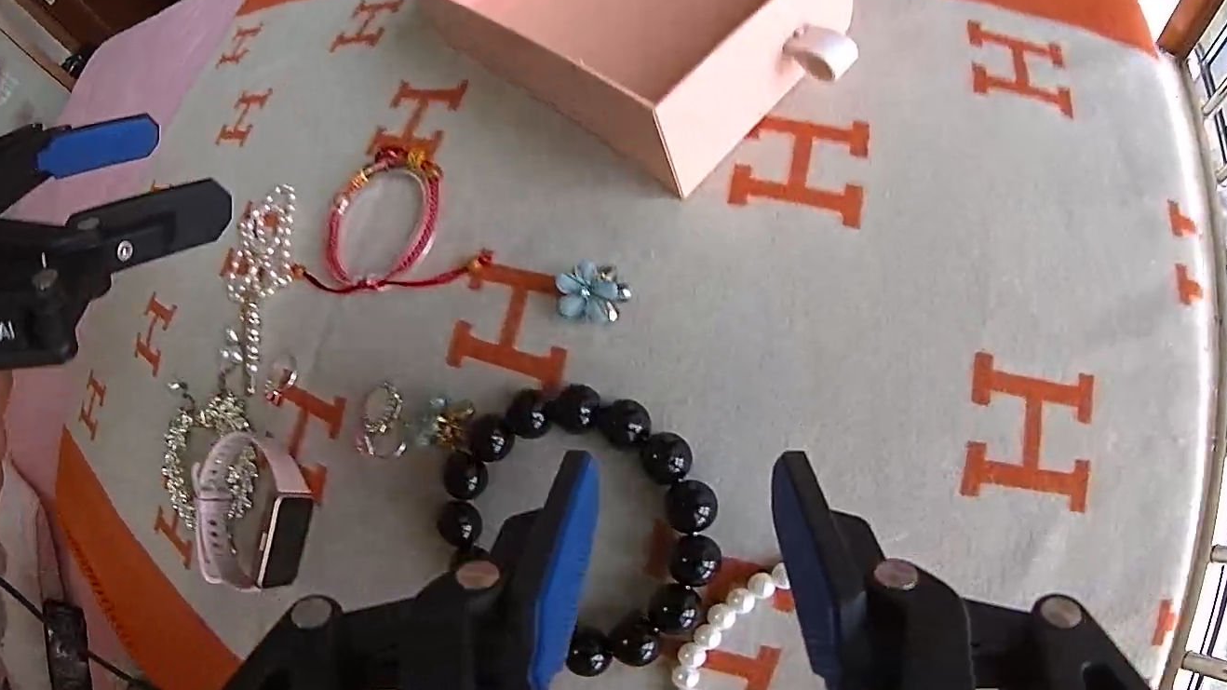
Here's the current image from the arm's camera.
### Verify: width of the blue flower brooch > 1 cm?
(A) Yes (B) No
(A) Yes

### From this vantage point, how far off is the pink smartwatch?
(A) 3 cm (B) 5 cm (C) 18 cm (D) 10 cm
(C) 18 cm

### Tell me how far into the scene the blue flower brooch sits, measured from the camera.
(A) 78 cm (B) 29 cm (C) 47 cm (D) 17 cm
(D) 17 cm

